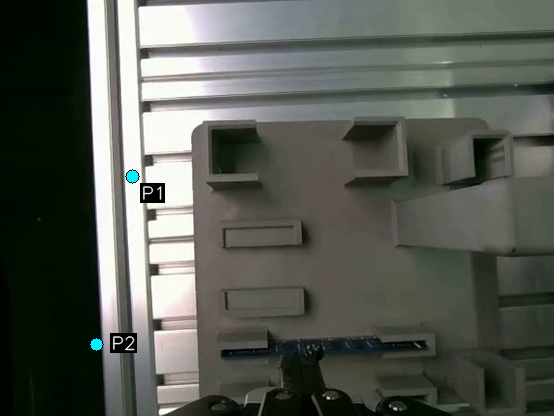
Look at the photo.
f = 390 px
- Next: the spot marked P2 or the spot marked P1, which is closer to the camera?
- The spot marked P1.
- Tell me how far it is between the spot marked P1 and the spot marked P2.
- ~94.9 centimeters.
